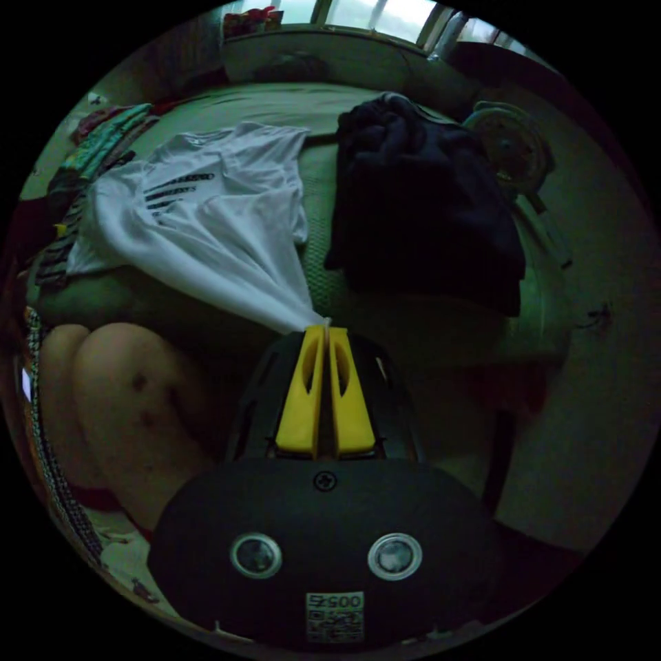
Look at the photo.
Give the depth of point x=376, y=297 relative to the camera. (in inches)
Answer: 8in.
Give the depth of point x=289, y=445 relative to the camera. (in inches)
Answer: 2in.
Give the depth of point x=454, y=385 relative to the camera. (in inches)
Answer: 27in.
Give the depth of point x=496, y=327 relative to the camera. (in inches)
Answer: 10in.
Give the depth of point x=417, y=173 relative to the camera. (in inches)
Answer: 4in.
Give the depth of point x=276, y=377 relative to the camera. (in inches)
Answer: 3in.
